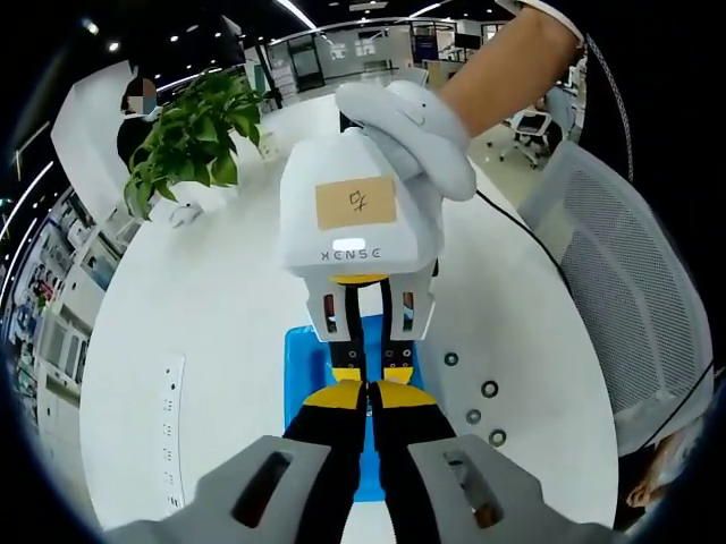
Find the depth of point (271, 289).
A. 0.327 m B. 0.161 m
A.
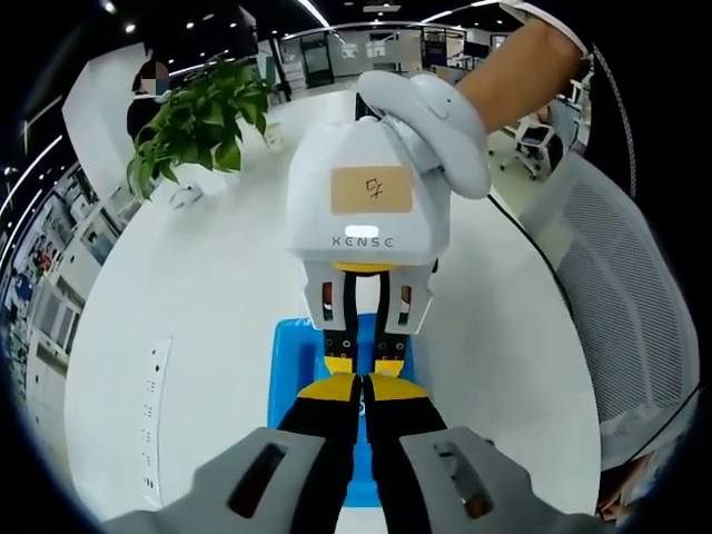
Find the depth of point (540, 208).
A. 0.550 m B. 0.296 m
B.
